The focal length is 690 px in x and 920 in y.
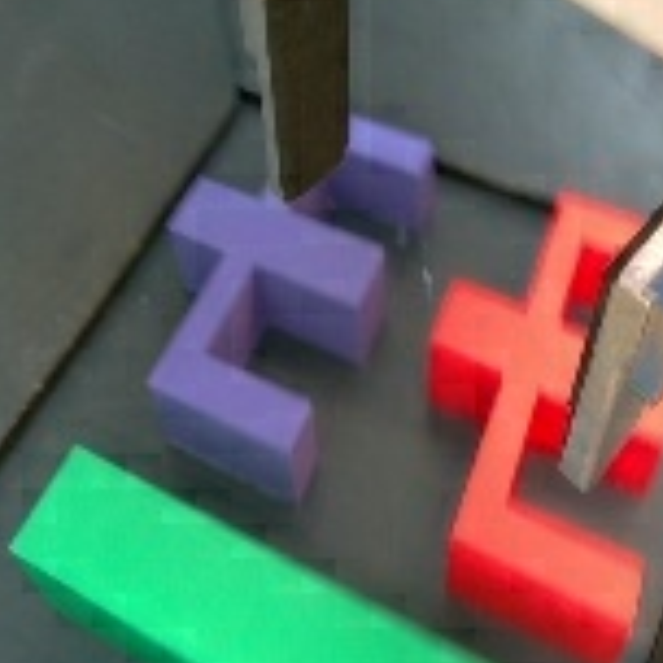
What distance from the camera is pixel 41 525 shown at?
24.9 centimetres

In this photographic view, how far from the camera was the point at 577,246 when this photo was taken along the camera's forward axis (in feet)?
1.013

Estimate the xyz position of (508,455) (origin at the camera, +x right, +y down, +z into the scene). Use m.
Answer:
(0.068, 0.036, 0.255)

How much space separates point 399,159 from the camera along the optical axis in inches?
13.70

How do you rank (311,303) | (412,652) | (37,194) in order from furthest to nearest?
(37,194), (311,303), (412,652)

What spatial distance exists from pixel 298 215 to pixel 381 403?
0.078m

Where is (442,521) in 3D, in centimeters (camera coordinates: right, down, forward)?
(4.6, 5.9, 27.7)

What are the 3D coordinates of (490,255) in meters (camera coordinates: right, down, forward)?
(0.082, -0.029, 0.351)

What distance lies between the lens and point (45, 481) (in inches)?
11.88

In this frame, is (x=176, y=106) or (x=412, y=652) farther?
(x=176, y=106)

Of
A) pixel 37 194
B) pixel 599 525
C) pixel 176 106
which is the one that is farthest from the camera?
pixel 176 106

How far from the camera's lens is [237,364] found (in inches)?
12.63

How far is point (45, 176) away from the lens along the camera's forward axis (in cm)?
33.8

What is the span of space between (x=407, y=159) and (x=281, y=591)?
185 millimetres

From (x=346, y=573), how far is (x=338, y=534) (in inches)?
0.55

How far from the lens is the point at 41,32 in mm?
347

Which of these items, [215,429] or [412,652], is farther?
[215,429]

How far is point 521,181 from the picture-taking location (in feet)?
1.199

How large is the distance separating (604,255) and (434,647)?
168mm

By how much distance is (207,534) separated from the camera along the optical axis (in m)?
0.241

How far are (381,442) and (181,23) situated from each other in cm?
22.1

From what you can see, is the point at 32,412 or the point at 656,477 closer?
the point at 656,477
